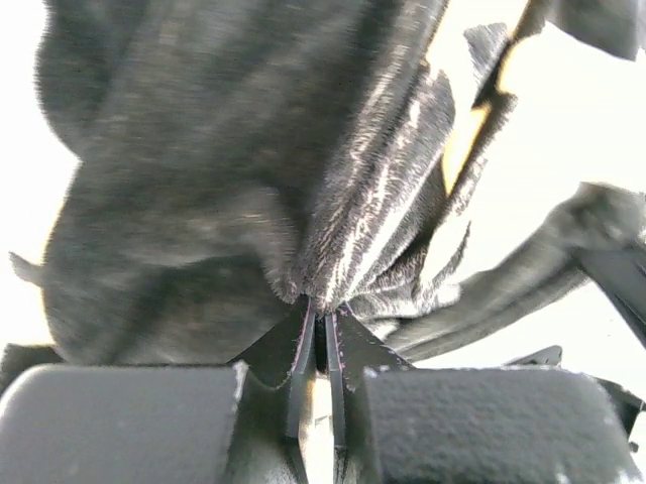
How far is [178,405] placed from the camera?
0.03 m

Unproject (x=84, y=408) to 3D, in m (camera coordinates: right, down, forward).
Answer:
(-0.020, 0.013, 0.032)

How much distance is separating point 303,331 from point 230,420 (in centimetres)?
6.6

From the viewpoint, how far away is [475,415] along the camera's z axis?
0.03m

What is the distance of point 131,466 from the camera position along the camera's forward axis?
2.9 cm

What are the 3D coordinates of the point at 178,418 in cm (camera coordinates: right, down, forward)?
(-1.2, 1.4, 3.1)

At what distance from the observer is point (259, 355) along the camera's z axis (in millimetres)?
83

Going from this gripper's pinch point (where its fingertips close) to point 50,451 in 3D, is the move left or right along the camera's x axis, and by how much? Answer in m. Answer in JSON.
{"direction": "left", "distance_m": 0.019}

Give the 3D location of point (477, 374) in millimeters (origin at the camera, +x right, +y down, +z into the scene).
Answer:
(13, 11, 33)

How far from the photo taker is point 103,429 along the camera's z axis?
31 mm

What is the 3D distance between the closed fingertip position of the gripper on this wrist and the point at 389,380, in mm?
116

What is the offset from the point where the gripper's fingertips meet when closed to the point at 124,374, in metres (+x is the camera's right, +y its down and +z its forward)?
(-0.016, -0.006, -0.116)

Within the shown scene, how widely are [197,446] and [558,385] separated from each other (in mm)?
30

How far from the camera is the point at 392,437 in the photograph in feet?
0.10

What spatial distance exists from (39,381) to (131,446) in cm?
1.1

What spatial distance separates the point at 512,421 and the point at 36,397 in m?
0.04

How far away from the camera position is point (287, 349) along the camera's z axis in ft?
0.29

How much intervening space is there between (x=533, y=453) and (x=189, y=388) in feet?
0.09

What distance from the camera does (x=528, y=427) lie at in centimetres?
3.1

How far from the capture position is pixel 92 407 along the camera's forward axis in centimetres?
3.2

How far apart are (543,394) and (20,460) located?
4.1cm
